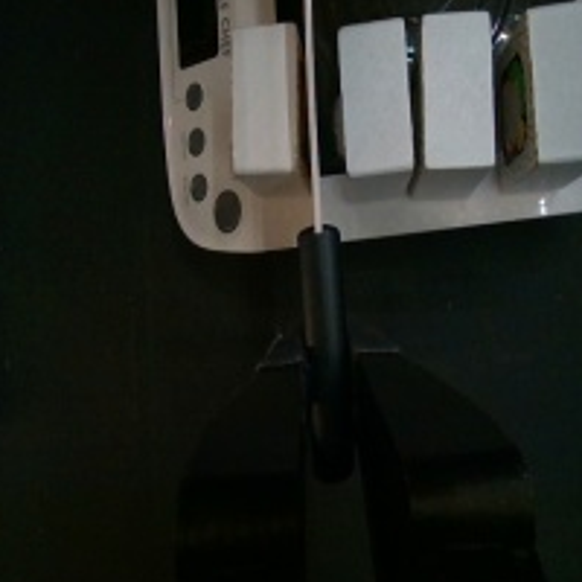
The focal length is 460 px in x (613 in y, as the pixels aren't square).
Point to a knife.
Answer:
[318, 295]

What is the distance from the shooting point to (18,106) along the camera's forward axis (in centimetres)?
24.3

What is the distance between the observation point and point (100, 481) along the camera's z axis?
22.2 cm

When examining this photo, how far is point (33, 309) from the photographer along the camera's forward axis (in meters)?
0.23

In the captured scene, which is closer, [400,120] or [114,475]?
[400,120]

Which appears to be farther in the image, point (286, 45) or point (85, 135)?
point (85, 135)

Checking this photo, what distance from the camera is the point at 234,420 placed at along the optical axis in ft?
0.29

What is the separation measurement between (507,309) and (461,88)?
8.9 centimetres

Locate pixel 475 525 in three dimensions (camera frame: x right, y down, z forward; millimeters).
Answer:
(29, 28, 71)

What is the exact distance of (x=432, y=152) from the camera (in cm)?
14.2

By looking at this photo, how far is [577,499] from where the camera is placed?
0.19m

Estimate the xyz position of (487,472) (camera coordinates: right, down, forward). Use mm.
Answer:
(32, 22, 72)

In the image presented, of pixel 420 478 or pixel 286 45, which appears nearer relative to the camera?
pixel 420 478

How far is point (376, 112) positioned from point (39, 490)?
208 mm

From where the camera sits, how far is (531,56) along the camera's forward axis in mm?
139

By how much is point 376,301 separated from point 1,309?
0.621 ft

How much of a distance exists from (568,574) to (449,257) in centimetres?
11.2

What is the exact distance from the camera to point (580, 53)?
136mm
